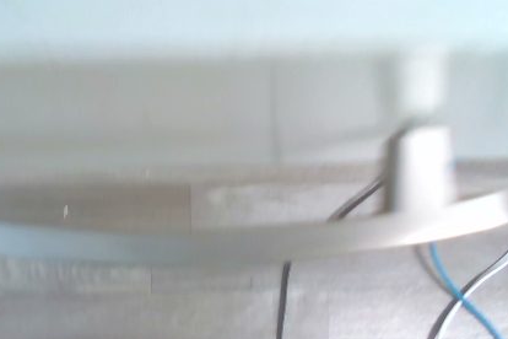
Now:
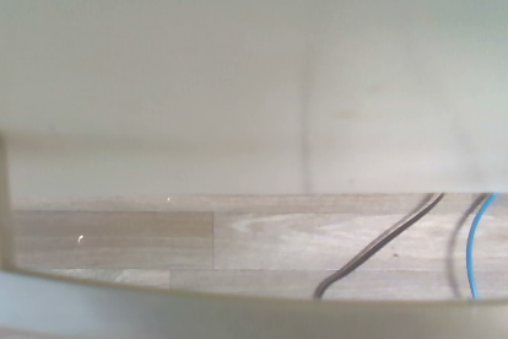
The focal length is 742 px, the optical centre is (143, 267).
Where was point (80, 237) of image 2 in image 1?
[65, 208]
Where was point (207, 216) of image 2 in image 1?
[185, 186]
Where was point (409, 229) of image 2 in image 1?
[374, 194]
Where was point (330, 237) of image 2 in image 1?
[300, 204]
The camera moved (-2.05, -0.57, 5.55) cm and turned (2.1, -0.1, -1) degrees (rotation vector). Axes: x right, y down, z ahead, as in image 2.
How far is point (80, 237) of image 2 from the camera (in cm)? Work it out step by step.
Match in image 1: (65, 208)
Lens distortion: small
With the camera's turn undone = (65, 208) rotated by (-2.1, 0.1, 1) degrees = (67, 234)
Shift in x = 67 - 80 = -13 px
Pixels from centre = 67 - 143 = -76 px
Depth = (focal length · move right - pixels from centre · move ahead) / shift = (742 · (-2.05) - (-76) · 5.55) / (-13) = (-1521.1 - (-421.8)) / (-13) = -1099.3 / (-13) = 84.6 cm
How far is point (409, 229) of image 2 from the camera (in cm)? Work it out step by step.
Match in image 1: (374, 194)
Lens distortion: small
With the camera's turn undone = (374, 194) rotated by (-2.1, 0.1, 1) degrees = (376, 225)
Shift in x = 376 - 409 = -33 px
Pixels from centre = 376 - 143 = 233 px
Depth = (focal length · move right - pixels from centre · move ahead) / shift = (742 · (-2.05) - 233 · 5.55) / (-33) = (-1521.1 - 1293.15) / (-33) = -2814.25 / (-33) = 85.3 cm
